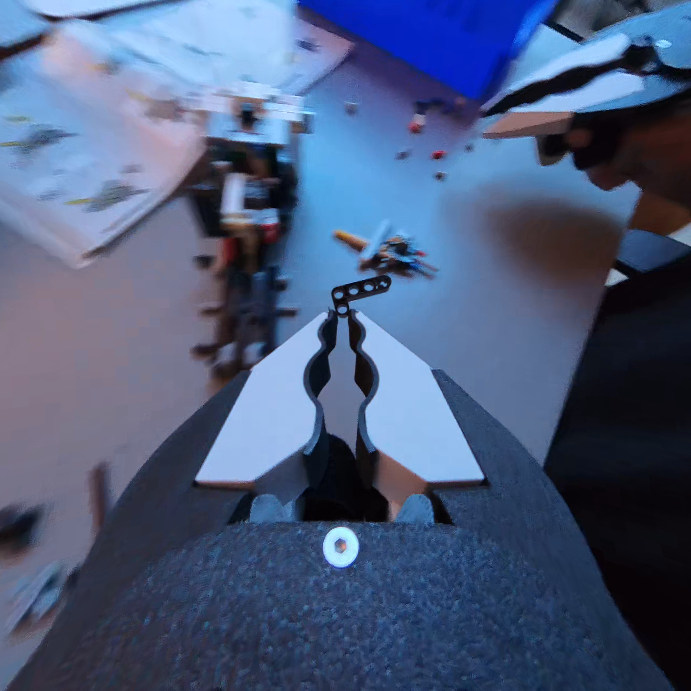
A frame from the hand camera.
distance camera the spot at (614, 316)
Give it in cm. 26.7 cm
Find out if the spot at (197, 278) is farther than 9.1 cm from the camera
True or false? true
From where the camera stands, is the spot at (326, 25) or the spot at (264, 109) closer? the spot at (264, 109)
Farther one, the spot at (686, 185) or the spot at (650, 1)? the spot at (650, 1)
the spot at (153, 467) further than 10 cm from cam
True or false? false
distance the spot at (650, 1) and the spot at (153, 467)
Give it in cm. 439.0 cm
